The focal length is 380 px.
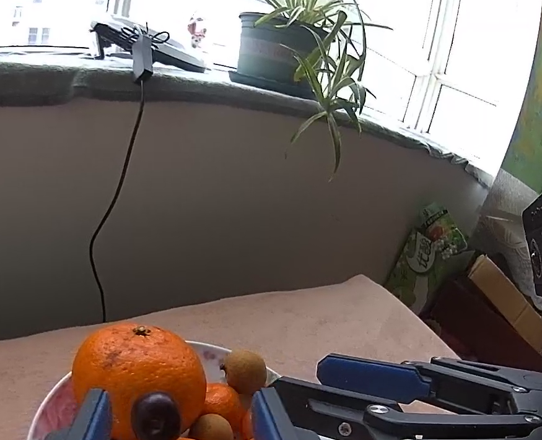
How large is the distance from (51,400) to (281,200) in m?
0.431

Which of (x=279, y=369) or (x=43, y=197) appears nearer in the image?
(x=279, y=369)

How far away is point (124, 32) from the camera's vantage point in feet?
1.425

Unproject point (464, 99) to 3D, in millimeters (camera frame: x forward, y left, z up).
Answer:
(1838, -1081, 699)

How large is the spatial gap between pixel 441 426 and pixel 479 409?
2.44 inches

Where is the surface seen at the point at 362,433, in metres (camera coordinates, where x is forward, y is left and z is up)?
(0.110, -0.034, -0.068)

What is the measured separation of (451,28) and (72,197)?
7.187 feet

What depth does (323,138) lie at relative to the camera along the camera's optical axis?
55.8cm

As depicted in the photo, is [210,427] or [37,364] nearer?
[210,427]

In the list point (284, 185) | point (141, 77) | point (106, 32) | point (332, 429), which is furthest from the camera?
point (284, 185)

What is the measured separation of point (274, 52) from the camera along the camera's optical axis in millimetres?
522

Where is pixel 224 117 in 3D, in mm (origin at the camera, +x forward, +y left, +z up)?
(443, 50, 124)

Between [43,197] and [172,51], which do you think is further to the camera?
[172,51]

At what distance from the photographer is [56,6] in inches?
34.51

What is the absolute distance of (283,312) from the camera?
377 mm

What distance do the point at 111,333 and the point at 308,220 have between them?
0.461m

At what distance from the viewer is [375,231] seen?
76.2 cm

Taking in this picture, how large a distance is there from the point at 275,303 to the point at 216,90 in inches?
9.77

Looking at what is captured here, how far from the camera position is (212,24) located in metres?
1.118

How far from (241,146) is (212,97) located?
0.078m

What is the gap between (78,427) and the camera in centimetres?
7.9

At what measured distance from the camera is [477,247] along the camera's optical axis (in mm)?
1146

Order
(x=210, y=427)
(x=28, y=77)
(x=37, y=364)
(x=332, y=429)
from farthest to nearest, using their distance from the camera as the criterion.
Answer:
1. (x=28, y=77)
2. (x=37, y=364)
3. (x=210, y=427)
4. (x=332, y=429)
